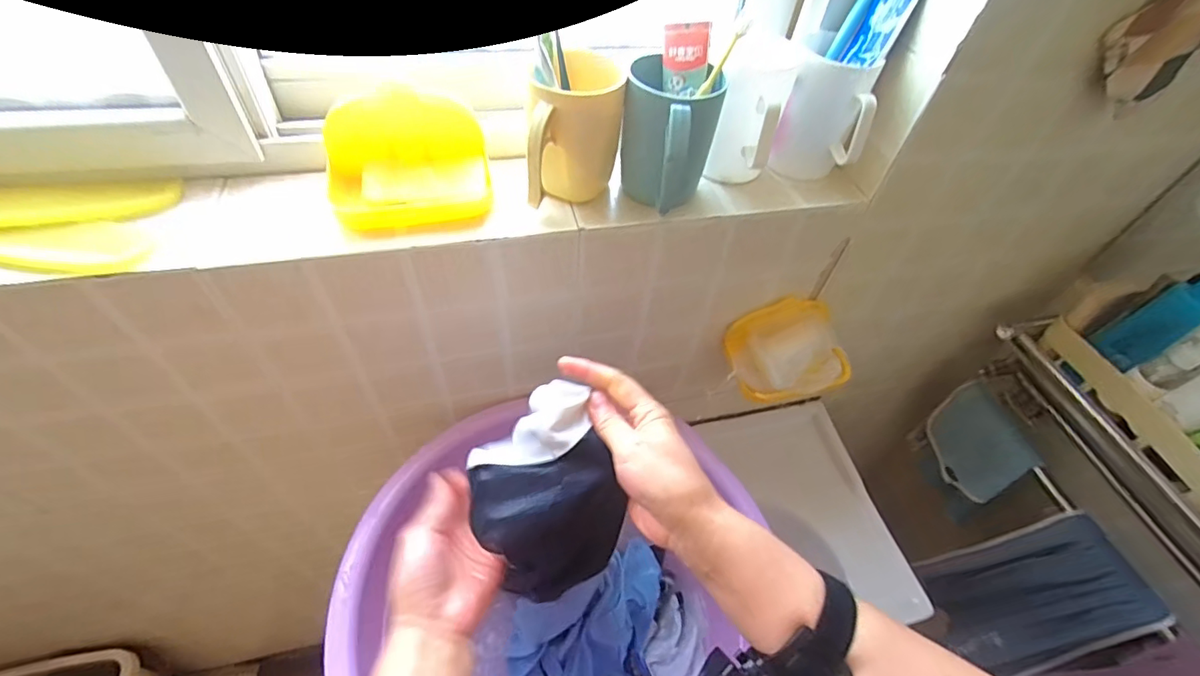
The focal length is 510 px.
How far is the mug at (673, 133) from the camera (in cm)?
45.2
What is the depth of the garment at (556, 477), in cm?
39.2
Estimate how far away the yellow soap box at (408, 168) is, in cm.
43.7
